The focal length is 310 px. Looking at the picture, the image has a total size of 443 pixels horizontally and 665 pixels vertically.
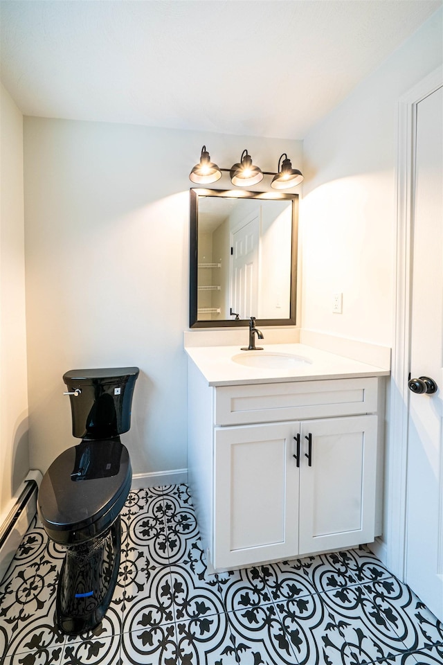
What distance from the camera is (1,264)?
58.6 inches

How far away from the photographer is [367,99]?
144 cm

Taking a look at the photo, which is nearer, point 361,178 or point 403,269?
point 403,269

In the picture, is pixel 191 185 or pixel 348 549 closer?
pixel 348 549

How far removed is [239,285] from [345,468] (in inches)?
45.1

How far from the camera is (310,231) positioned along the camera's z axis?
76.9 inches

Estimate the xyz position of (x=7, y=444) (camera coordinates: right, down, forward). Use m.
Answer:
(-1.06, 0.56, 1.56)

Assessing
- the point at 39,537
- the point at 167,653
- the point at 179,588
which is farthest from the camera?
the point at 39,537

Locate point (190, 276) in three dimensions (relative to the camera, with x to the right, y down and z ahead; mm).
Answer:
(-187, -339, 1906)

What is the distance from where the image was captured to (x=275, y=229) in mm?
2006

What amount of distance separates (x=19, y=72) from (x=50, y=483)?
1.79 m

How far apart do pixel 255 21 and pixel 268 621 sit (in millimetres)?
2197

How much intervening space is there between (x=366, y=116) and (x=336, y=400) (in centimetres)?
131

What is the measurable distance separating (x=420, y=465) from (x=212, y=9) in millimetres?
1848

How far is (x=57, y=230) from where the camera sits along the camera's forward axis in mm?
1758

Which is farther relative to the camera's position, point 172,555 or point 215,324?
point 215,324

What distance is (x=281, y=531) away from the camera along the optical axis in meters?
1.30

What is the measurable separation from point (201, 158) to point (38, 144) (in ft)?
2.93

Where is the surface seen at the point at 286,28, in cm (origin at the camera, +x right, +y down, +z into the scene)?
(25, -114, 118)

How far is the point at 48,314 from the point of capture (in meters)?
1.78

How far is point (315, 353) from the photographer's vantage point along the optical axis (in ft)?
5.75

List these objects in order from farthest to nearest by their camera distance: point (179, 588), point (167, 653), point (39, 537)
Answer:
point (39, 537) → point (179, 588) → point (167, 653)

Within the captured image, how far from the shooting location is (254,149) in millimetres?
1951
